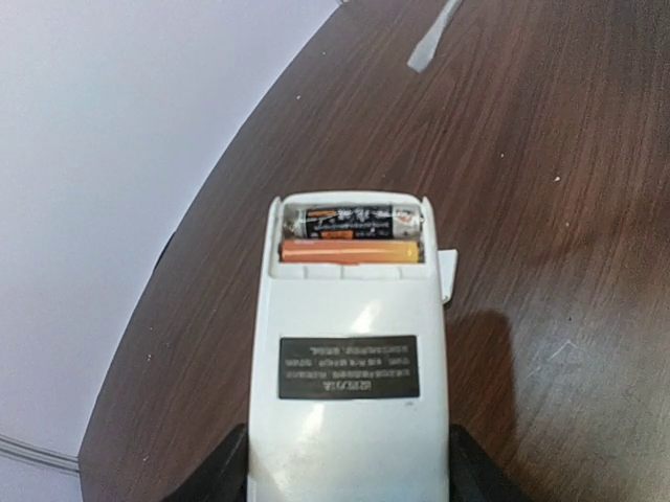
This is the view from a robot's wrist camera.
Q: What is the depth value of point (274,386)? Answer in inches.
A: Roughly 3.5 inches.
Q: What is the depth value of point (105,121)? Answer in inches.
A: Roughly 18.4 inches.
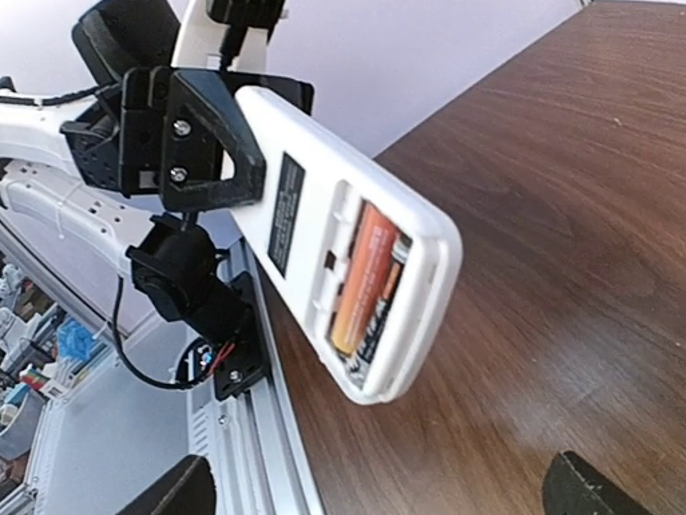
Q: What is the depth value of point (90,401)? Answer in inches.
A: Roughly 25.0 inches.
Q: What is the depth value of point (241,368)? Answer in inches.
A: Roughly 17.6 inches.
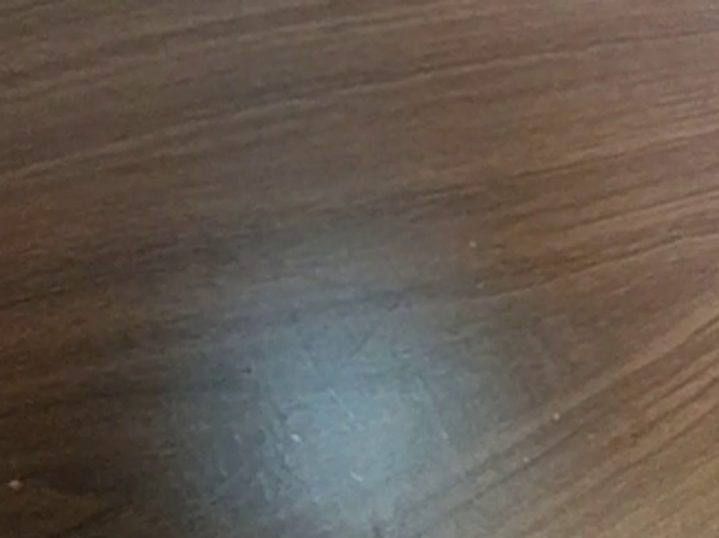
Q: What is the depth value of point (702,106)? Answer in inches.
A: Roughly 10.9 inches.
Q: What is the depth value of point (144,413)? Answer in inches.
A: Roughly 7.7 inches.
